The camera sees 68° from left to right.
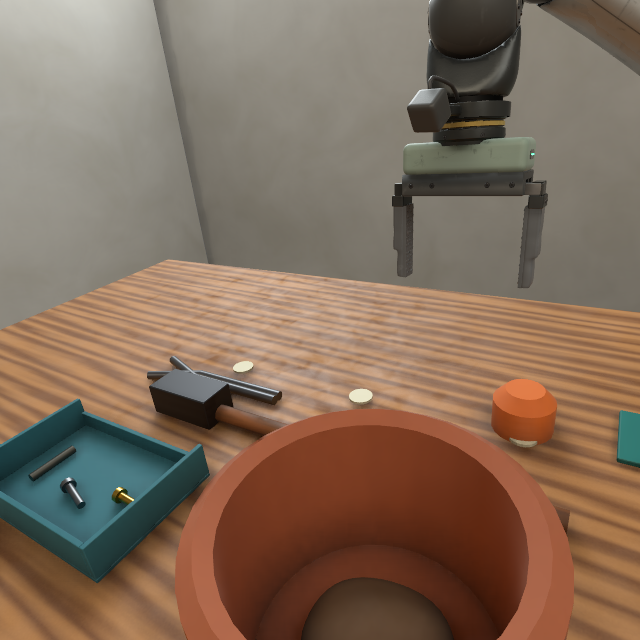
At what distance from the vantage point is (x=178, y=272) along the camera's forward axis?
3.535ft

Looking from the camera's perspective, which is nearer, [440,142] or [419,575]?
[419,575]

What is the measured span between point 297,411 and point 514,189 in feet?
1.07

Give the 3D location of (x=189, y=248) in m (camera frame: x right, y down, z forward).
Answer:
(-0.810, -0.444, 2.946)

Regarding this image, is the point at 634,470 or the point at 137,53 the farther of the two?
the point at 137,53

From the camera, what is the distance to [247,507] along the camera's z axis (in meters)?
0.28

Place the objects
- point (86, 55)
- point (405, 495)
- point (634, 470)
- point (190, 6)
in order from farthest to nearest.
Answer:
point (190, 6), point (86, 55), point (634, 470), point (405, 495)

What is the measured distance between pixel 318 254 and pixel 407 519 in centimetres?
239.9

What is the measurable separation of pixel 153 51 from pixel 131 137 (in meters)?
0.49

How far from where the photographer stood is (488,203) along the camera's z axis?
209.4cm

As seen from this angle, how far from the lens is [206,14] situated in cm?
241.8

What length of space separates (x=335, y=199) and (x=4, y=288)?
5.218 ft

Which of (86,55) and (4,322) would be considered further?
(86,55)

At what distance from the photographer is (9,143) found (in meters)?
2.00

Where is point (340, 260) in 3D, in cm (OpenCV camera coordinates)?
(11.3, -32.9, 262.1)

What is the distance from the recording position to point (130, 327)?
0.82 metres

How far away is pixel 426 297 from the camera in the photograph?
2.670 feet

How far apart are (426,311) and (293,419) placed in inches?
12.84

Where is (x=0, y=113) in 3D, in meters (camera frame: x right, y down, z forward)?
(-1.319, -0.852, 1.959)

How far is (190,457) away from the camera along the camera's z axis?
0.44 meters

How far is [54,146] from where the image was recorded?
2.16 metres

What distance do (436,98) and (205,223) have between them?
111.85 inches

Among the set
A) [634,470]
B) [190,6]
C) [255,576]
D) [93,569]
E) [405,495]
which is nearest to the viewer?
[255,576]
